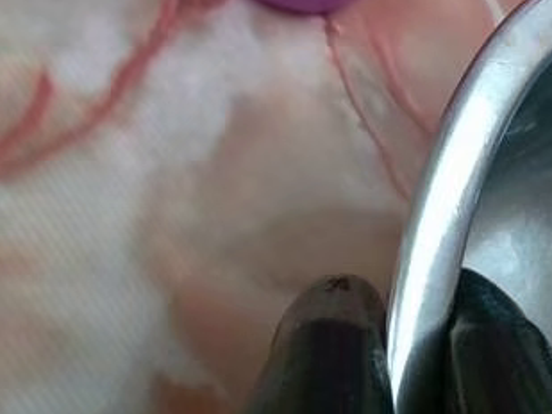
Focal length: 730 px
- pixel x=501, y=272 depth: 5.8 in
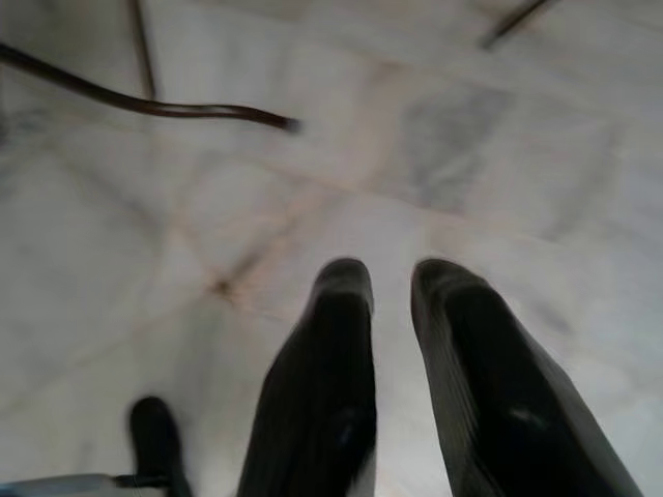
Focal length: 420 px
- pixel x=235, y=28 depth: 32.8 in
